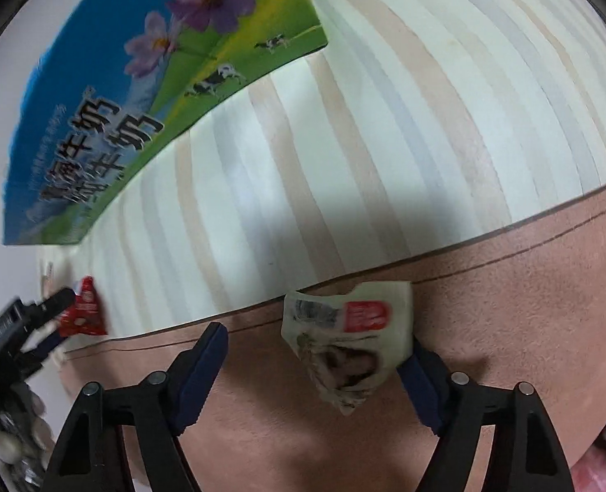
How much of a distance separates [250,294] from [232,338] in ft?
0.098

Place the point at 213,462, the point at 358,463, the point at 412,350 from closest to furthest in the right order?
the point at 412,350, the point at 358,463, the point at 213,462

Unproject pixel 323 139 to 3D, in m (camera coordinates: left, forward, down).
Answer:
(-0.009, 0.106, -0.047)

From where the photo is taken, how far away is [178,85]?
109 mm

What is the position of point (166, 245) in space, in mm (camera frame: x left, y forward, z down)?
(80, 135, -1)

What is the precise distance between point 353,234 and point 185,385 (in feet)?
0.272

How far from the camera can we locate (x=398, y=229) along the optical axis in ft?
0.316

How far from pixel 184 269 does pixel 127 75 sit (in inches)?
4.44

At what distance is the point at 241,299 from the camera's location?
120 mm

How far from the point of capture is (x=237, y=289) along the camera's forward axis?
0.395ft

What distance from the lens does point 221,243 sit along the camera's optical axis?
0.122m

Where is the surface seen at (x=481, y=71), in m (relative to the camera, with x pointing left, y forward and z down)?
(-0.089, 0.082, -0.090)

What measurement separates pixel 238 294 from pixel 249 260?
0.018 meters

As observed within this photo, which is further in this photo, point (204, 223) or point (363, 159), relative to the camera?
point (204, 223)

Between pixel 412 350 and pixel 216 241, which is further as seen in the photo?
pixel 216 241

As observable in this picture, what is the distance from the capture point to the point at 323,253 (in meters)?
0.106

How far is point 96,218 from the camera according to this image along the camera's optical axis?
0.569 feet

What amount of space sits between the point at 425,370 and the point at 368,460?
0.085m

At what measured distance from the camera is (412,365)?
78 mm

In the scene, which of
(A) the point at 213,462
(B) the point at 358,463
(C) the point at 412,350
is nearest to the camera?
(C) the point at 412,350

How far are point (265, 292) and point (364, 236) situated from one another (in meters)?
0.051

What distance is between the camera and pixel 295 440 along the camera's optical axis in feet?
0.378
